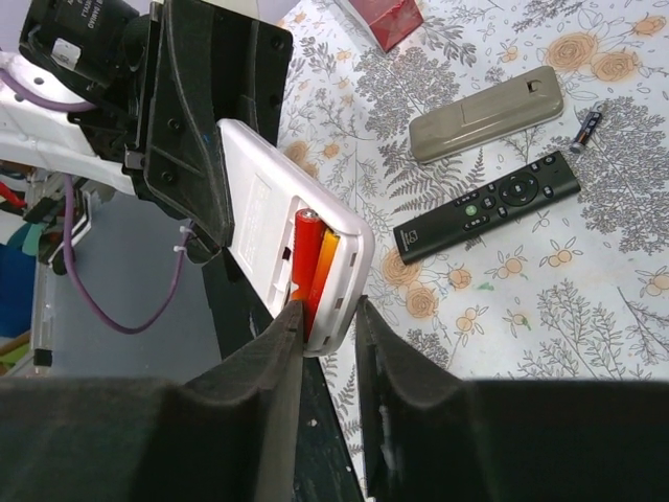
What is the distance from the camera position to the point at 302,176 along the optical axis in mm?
157

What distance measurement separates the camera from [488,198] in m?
0.339

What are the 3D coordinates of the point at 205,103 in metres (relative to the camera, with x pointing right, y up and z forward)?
(-0.064, 0.075, 0.201)

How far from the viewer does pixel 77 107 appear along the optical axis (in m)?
0.319

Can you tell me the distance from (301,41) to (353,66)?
12.5cm

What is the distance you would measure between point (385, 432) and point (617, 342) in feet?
0.889

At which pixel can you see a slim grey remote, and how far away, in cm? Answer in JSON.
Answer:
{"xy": [486, 112], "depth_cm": 35.7}

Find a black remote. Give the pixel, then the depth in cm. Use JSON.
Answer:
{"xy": [486, 207], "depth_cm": 33.7}

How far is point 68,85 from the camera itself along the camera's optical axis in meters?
0.295

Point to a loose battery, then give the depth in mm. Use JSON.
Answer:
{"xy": [591, 129], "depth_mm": 318}

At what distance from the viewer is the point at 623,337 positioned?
0.895 feet

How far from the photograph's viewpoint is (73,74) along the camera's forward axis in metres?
0.281

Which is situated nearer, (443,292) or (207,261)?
(443,292)

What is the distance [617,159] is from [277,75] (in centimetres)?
26.0

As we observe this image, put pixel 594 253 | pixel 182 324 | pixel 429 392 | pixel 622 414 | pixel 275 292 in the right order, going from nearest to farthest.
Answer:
pixel 622 414 < pixel 429 392 < pixel 275 292 < pixel 594 253 < pixel 182 324

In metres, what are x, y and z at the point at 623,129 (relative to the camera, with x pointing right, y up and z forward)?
(0.222, 0.097, 0.312)

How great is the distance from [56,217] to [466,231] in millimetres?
923

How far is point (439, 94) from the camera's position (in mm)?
418

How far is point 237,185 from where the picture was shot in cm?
18.4

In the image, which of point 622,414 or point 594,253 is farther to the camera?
point 594,253
